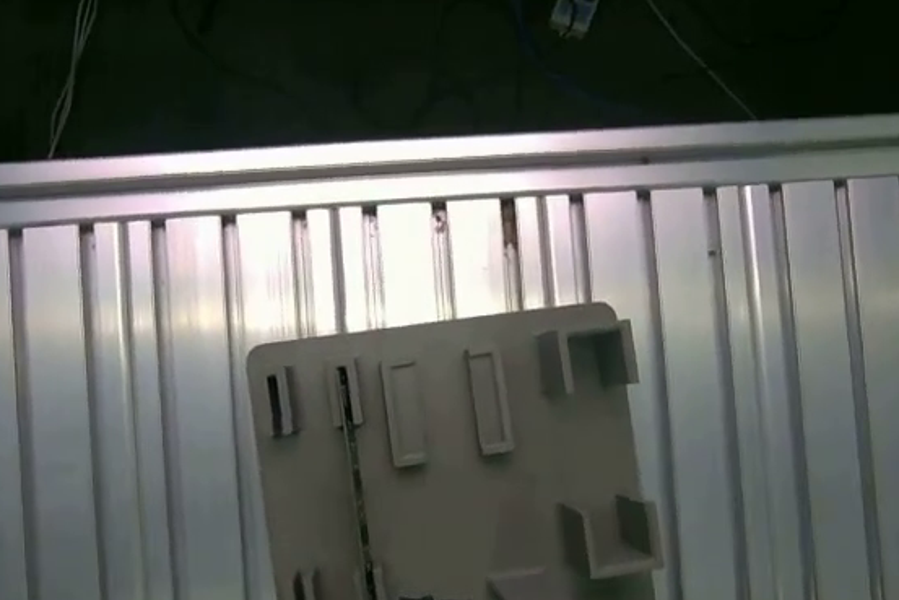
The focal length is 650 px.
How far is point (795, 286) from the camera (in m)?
0.372
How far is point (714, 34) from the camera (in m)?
1.216
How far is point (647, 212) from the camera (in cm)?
37.4
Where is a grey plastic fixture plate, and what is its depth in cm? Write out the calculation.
Location: (501, 501)
Endpoints: (269, 536), (637, 490)
Size in pixels = √((637 − 269)² + (536 − 490)²) = 371 px
Physical size ≈ 20.3 cm
Distance from the camera = focal length × physical size / size in pixels = 650 × 20.3 / 371 = 35.6 cm
